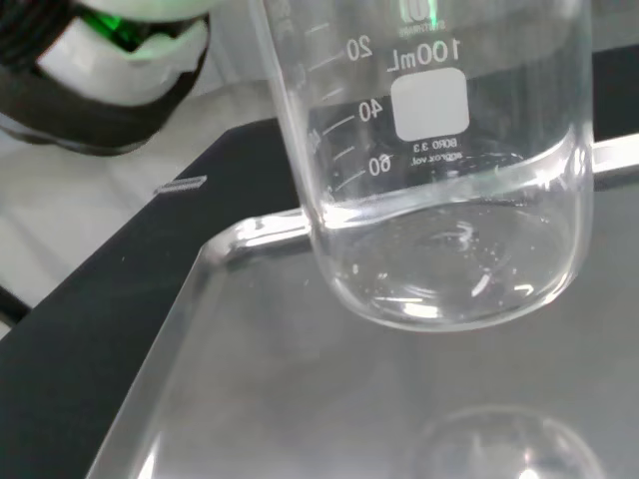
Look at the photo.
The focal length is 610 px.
Estimate the true distance between the spot at pixel (245,78) and the spot at pixel (243,111). In millimetres, please.
=> 51 millimeters.
Give the pixel coordinates of the pan.
=> (240,400)
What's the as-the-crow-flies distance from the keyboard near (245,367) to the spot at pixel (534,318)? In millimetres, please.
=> Not found.
